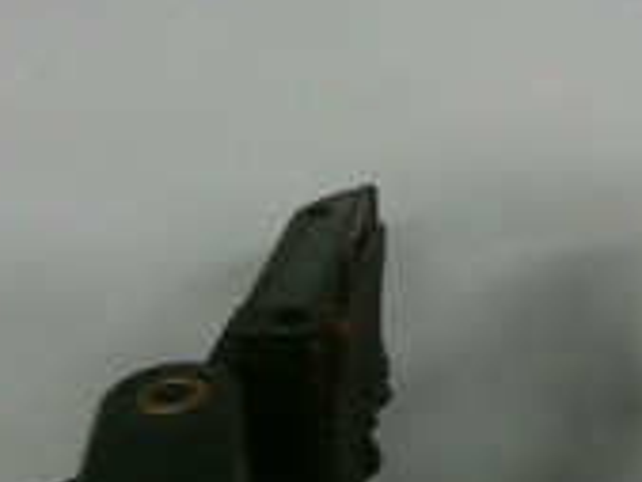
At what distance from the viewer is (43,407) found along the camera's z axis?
131mm

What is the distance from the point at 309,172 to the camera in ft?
0.47

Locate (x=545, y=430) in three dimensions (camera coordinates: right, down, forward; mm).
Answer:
(32, 27, 114)

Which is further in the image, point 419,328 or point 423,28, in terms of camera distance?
point 423,28

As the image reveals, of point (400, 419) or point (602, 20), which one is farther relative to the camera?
point (602, 20)

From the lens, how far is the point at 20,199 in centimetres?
14.8

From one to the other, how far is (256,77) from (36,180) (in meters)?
0.04

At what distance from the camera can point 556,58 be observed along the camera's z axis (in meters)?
0.14

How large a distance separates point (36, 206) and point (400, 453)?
0.249 feet

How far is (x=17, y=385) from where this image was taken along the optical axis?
0.13 meters

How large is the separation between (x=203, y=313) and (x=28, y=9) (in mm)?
76

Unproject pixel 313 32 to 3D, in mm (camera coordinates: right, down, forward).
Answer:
(-1, -39, 156)

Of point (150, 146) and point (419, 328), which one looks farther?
point (150, 146)

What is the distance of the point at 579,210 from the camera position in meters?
0.13

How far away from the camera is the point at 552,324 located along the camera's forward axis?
121 mm

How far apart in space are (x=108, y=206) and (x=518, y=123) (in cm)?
7.1

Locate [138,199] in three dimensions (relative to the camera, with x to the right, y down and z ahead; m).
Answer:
(-0.030, -0.007, 0.147)

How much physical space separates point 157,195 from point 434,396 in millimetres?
60

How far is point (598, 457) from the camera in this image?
11.1 centimetres

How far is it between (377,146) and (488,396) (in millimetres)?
49

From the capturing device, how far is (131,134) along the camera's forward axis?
154 millimetres
